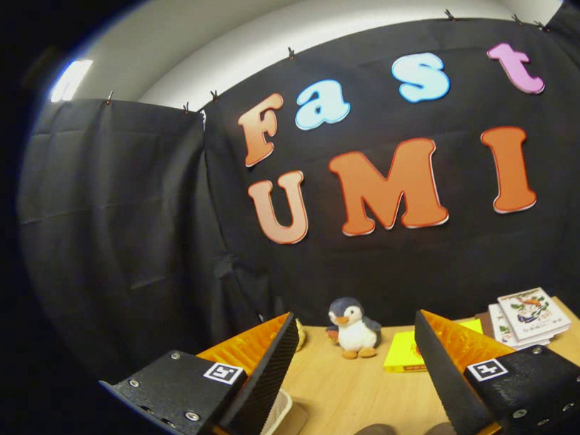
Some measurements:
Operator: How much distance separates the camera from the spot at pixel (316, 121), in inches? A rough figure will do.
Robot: about 32 in
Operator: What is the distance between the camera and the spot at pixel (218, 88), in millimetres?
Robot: about 1203 mm
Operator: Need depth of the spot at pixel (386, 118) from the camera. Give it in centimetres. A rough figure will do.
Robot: about 64 cm
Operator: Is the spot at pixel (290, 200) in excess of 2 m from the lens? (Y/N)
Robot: N
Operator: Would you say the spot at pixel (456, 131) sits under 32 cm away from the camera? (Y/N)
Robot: N
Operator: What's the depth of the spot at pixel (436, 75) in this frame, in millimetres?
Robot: about 507 mm
